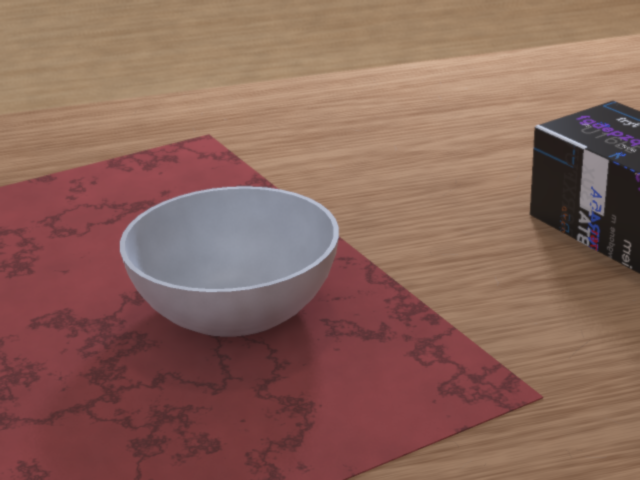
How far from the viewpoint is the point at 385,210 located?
0.82 metres

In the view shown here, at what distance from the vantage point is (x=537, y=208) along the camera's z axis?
0.80m

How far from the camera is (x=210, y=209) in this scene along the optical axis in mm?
741

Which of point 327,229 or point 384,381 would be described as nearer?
point 384,381

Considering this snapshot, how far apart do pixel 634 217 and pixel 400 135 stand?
26.3cm

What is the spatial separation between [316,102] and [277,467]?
0.49m

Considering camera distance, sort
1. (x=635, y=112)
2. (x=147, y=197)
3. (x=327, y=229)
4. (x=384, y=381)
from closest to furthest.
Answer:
(x=384, y=381)
(x=327, y=229)
(x=635, y=112)
(x=147, y=197)

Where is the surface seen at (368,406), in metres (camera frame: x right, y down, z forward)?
(0.026, 0.089, 0.619)

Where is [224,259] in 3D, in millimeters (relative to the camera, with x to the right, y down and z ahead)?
(-61, 13, 741)

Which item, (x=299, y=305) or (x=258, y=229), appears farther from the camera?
(x=258, y=229)

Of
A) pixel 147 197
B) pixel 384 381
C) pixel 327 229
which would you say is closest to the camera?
pixel 384 381

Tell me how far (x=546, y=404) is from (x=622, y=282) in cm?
14.0

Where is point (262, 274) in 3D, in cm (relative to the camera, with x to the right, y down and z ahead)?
(-3.7, 2.2, 73.5)

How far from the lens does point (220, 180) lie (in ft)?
2.86

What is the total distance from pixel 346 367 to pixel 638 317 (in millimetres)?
180

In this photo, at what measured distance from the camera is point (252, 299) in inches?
24.95

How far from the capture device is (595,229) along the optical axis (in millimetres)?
752

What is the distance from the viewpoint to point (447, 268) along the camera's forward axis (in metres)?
0.75

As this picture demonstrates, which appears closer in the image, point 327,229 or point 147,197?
point 327,229

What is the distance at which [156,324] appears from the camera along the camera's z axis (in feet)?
2.29

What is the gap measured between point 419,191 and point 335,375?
9.36 inches

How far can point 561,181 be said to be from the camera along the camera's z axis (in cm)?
76.6

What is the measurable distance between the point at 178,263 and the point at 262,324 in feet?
0.32
